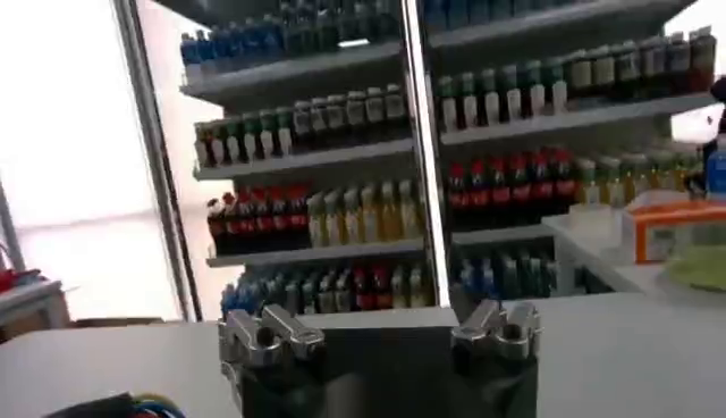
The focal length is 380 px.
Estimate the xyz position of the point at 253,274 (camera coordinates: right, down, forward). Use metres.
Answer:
(-0.526, 0.267, 1.734)

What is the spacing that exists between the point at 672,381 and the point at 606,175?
3.419 ft

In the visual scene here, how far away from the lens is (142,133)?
2205mm

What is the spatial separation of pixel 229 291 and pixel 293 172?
594mm

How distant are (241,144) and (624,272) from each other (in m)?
1.332

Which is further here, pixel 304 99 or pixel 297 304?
pixel 304 99

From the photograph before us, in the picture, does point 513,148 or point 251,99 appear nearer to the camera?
point 513,148

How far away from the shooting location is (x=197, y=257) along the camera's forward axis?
2.278 metres

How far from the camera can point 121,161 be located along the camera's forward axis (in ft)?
7.517

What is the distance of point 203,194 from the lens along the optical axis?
2207mm

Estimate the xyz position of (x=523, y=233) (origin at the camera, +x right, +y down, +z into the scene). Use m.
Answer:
(0.535, 0.058, 1.284)

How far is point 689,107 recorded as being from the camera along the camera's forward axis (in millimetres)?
1224

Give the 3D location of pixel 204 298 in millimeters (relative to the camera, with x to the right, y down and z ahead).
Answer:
(-1006, 504, 2315)

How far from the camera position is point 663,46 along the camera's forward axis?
120.3 centimetres

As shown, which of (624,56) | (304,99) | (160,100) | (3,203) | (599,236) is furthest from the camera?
(3,203)

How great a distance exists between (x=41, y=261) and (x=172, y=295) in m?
1.022

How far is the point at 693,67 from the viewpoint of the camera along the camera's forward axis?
47.04 inches

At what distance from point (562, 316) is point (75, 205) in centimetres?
287.4

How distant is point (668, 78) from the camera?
1219mm

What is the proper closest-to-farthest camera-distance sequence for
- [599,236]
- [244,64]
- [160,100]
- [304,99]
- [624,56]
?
1. [599,236]
2. [624,56]
3. [244,64]
4. [304,99]
5. [160,100]

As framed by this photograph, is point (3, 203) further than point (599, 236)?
Yes

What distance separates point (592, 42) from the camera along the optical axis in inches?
57.76

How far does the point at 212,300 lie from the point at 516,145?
1923mm
